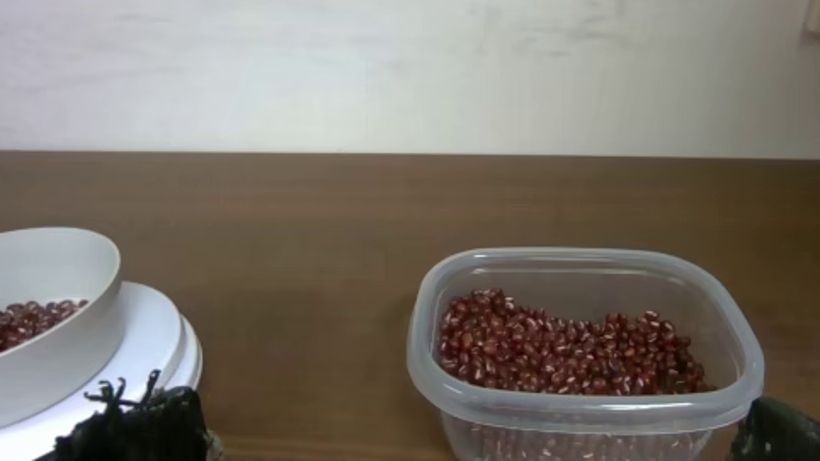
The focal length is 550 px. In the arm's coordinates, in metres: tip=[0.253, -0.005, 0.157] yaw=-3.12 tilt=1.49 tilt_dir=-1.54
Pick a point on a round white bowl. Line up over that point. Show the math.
Round white bowl: pixel (43, 264)
Where the gripper would land: below the picture
Gap right in the picture ≈ -0.252 m
Gap up in the picture ≈ 0.192 m
Picture right, in the arm's axes = (cos(yaw), sin(yaw)) = (cos(-3.12), sin(-3.12)) = (-1.000, -0.022)
Picture up, in the arm's axes = (-sin(yaw), cos(yaw)) = (0.022, -1.000)
Move = gap right * picture right + gap up * picture up = -0.252 * (-1.000, -0.022) + 0.192 * (0.022, -1.000) = (0.256, -0.186) m
New position = tip + move = (0.253, -0.005) + (0.256, -0.186) = (0.509, -0.191) m
Length of the move = sqrt(0.256^2 + (-0.186)^2) = 0.316 m
Lined up before the move (within 0.02 m)? 0.316 >= 0.02, so no
